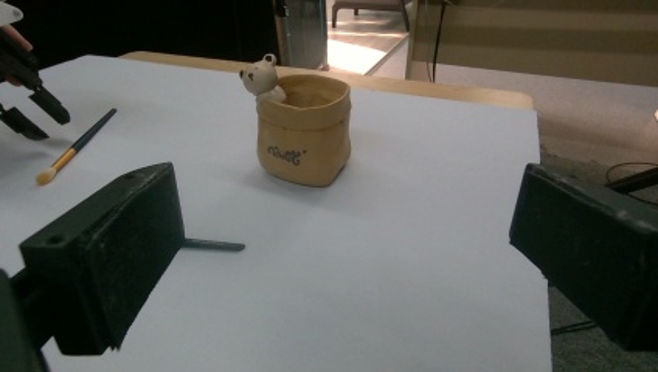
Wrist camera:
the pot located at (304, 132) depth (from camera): 26.5 centimetres
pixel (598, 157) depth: 149.8 centimetres
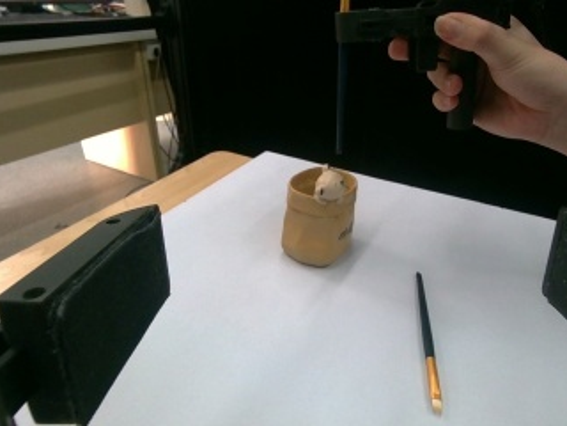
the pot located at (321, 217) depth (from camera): 36.9 centimetres
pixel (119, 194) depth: 197.4 centimetres
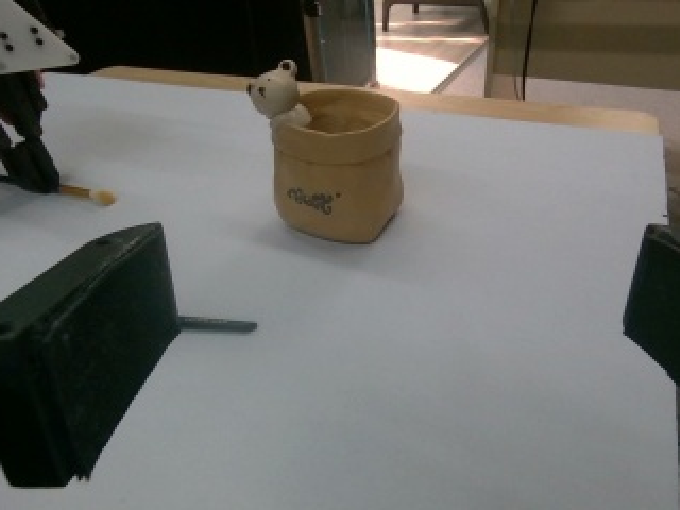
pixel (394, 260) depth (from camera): 28.1 centimetres
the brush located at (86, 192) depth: 38.8 centimetres
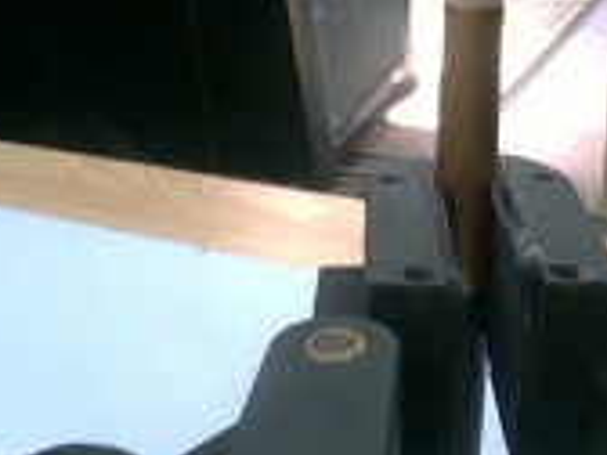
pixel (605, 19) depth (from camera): 266.0 centimetres
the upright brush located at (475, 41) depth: 9.1 centimetres
